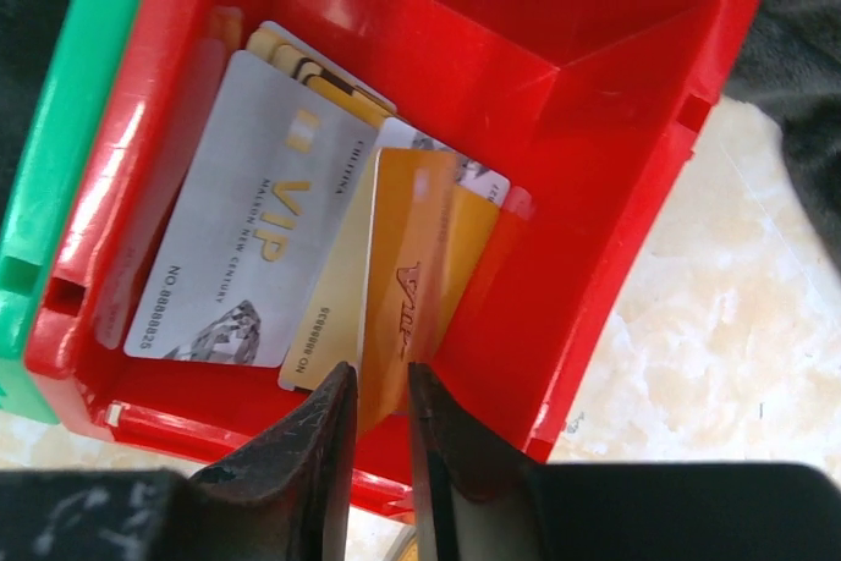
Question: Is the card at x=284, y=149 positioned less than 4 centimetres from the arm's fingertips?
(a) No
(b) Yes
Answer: a

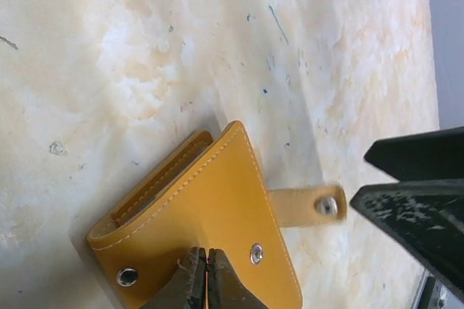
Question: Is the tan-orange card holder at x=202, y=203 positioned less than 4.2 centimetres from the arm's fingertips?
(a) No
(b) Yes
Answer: b

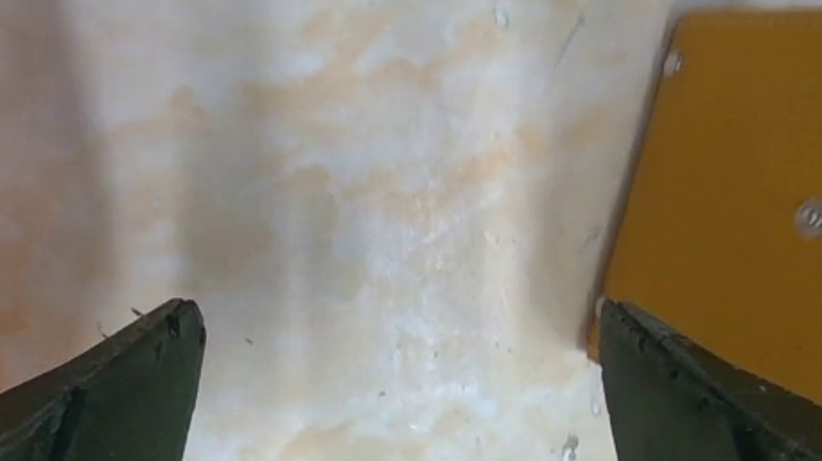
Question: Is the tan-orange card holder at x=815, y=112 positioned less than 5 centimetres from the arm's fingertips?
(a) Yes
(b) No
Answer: b

